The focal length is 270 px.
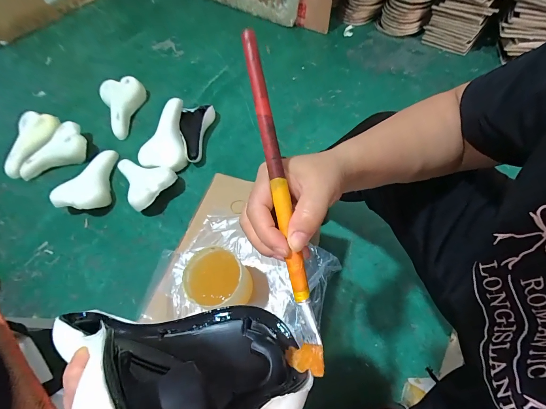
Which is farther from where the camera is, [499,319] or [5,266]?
[5,266]

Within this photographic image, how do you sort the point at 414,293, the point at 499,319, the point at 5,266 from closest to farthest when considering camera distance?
the point at 499,319 → the point at 414,293 → the point at 5,266

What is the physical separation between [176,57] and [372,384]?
4.639 feet

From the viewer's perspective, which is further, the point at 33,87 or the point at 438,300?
the point at 33,87

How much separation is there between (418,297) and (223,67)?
3.672ft

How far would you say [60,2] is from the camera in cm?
134.2

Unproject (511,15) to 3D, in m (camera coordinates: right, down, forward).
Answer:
(0.805, -0.636, 0.924)

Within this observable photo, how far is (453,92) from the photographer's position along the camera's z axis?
1.028ft

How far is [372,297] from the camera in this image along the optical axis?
68.2 cm

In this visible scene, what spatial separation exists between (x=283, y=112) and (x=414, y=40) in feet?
2.186

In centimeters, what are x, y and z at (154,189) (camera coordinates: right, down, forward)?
(-35.5, -4.3, 84.9)

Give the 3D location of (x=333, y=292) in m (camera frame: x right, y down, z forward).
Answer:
(0.156, 0.225, 0.685)

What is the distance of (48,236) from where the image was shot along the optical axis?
880mm

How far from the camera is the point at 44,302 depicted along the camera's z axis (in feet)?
2.533

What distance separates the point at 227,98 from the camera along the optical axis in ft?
3.665

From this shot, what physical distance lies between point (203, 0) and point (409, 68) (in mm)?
1090

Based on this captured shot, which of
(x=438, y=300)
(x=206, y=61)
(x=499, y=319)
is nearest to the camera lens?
(x=499, y=319)

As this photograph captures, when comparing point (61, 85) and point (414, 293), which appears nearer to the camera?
point (414, 293)

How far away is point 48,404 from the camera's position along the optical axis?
47.9 centimetres

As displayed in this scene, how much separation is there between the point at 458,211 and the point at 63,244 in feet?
3.361

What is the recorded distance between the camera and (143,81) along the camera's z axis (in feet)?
3.754

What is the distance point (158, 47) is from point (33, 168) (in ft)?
2.375

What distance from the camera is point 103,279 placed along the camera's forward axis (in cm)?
79.0
